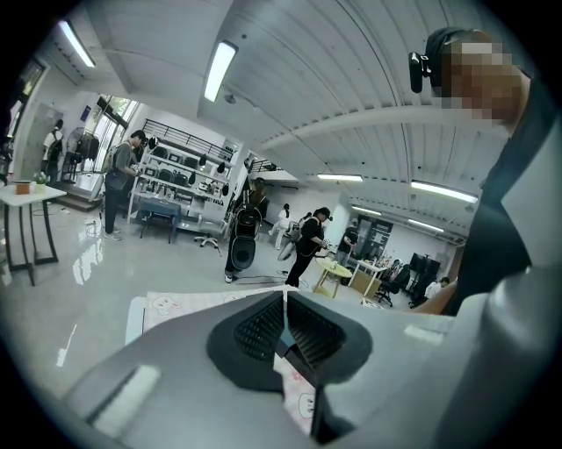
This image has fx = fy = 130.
In this image, which is closer: point (331, 134) or point (252, 211)?
Point (252, 211) is closer to the camera.
What's the z-distance of point (352, 231) from the camera? (Unit: feet) No need to be exact.
10 feet.
If you stretched a string from point (209, 167) straight to point (325, 210), how long would it be? (Unit: feet) No need to be exact.
Just about 27 feet.
